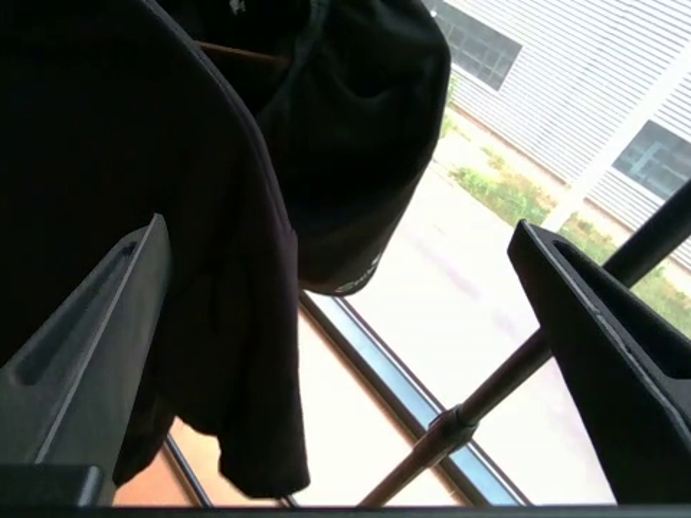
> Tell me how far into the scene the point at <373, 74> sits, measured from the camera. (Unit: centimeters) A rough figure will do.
Approximately 44 cm.
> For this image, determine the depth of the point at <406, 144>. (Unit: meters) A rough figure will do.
Approximately 0.48 m.
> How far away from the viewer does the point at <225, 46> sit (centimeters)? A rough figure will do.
Approximately 44 cm.
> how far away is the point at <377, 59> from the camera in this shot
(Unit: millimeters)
Approximately 432 mm.
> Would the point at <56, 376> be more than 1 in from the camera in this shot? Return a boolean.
True
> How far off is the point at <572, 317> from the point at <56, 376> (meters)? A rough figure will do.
Approximately 0.12 m.
